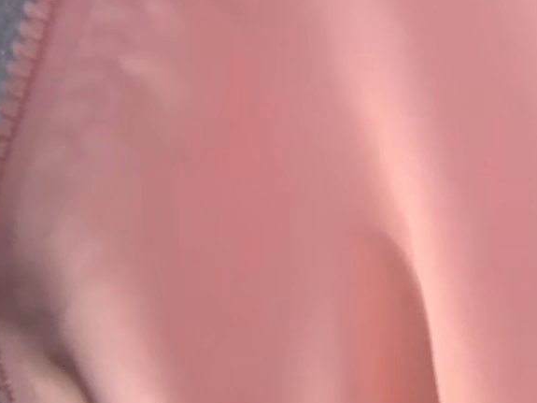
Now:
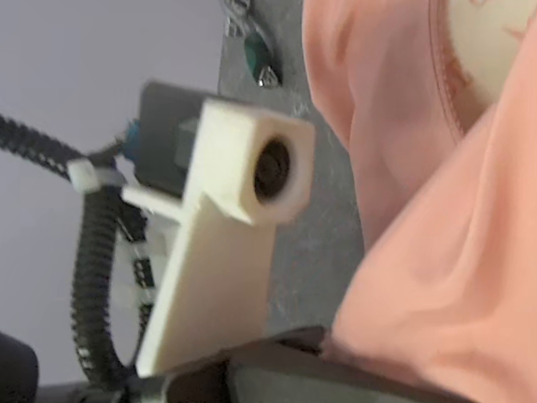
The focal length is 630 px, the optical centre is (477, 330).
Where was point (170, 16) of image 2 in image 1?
out of view
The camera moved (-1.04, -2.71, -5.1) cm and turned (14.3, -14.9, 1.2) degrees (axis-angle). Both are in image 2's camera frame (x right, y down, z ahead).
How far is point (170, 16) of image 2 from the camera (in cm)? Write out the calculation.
In image 1: out of view, so can't triangulate
Estimated depth ≈ 69.3 cm
